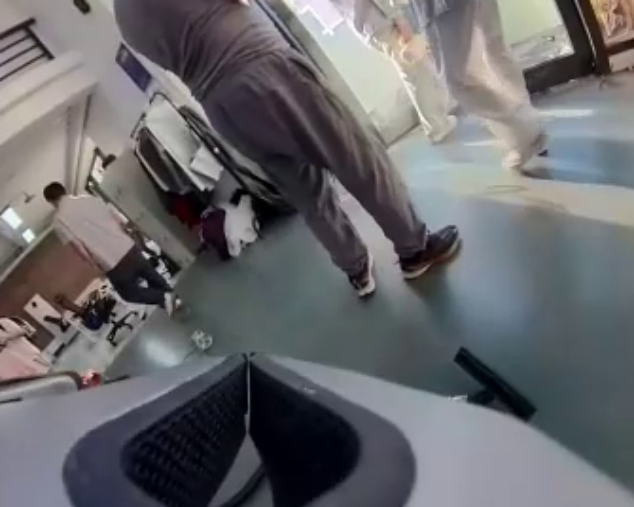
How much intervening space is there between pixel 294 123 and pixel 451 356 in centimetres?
83.4

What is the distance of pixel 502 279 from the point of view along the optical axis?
923 millimetres

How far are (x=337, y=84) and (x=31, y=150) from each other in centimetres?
392.0

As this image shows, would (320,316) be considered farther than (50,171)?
No

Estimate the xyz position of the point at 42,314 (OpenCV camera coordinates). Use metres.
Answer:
(-5.727, 1.556, 4.406)

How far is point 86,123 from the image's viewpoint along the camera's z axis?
284.6 centimetres

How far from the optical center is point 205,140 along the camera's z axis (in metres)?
1.951

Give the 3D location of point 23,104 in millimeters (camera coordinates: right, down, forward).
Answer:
(-2711, -1361, 1579)

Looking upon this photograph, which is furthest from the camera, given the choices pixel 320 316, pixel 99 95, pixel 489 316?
pixel 99 95

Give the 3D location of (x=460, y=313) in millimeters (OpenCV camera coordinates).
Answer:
(476, 200, 940)

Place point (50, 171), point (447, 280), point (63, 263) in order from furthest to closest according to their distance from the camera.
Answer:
point (63, 263), point (50, 171), point (447, 280)

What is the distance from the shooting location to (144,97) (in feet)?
6.849

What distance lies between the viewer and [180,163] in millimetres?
1945

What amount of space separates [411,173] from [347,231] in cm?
78.5

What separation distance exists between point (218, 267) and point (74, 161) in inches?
153.39

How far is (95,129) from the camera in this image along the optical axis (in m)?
2.862

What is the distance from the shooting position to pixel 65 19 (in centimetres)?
154.1

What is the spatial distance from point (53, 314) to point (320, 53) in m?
6.939

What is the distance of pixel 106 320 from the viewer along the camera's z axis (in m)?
3.272

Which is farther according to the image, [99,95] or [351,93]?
[99,95]

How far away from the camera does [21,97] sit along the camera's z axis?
153.1 centimetres

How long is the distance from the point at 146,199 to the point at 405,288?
2.942 metres

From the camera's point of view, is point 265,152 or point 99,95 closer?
point 265,152
